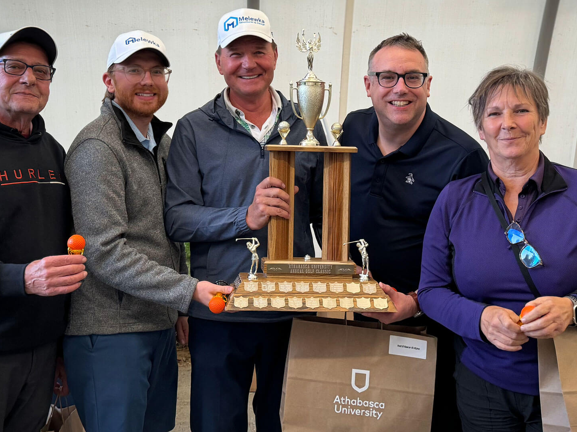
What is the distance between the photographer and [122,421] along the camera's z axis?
1.72 metres

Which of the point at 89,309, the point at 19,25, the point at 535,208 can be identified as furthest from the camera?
the point at 19,25

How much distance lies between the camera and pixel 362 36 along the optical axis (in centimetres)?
365

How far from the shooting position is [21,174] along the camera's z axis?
156 cm

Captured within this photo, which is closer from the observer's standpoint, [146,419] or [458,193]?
[458,193]

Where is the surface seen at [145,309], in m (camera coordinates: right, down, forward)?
(-0.58, 0.38, 1.81)

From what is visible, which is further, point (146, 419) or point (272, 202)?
point (146, 419)

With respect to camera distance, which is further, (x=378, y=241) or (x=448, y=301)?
(x=378, y=241)

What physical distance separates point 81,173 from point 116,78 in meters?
0.46

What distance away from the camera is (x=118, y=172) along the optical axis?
1.68 metres

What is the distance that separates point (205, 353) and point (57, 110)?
112 inches

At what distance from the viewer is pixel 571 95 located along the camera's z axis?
12.4ft

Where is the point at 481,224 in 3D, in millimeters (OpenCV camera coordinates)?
(626, 28, 1509)

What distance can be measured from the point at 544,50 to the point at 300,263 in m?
3.16

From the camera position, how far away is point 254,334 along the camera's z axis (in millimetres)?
1892

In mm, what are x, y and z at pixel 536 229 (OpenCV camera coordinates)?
(763, 40, 1441)

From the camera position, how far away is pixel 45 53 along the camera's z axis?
67.1 inches

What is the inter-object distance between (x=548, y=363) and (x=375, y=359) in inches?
20.6

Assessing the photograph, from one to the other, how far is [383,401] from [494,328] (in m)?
0.47

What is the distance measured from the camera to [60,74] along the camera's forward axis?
12.0ft

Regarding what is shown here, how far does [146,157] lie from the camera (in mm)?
1856

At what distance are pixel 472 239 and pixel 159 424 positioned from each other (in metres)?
1.55

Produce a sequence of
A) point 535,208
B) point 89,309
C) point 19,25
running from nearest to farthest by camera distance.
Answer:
point 535,208
point 89,309
point 19,25
